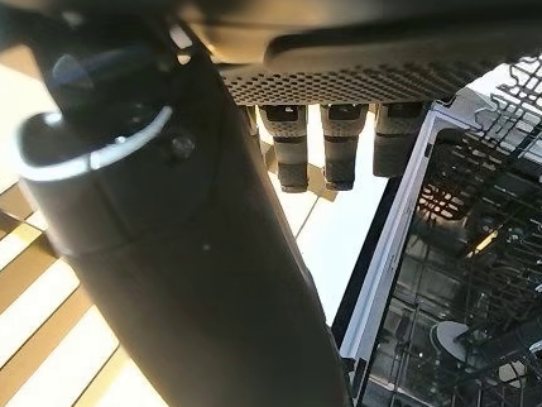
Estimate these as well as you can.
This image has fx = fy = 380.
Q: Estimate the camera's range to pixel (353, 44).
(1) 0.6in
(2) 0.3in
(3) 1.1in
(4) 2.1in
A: (4)
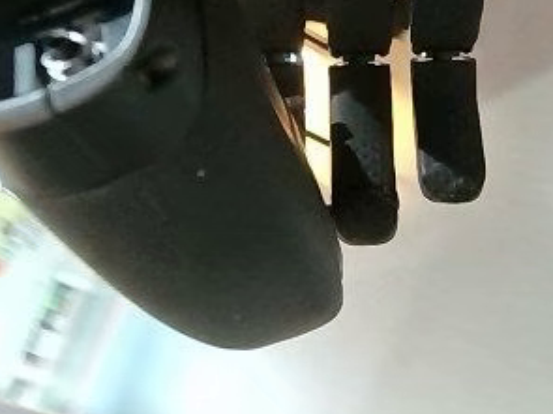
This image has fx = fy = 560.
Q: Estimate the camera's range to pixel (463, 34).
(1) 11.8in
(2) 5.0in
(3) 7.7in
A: (2)
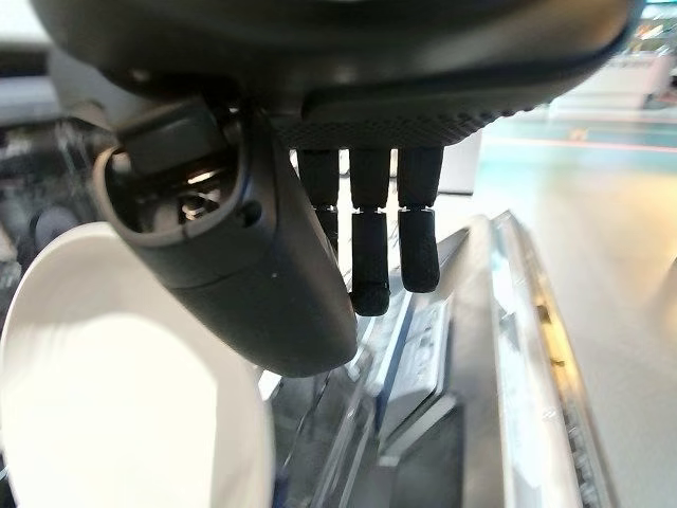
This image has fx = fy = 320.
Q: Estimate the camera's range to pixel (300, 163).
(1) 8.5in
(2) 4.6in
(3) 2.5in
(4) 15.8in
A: (2)
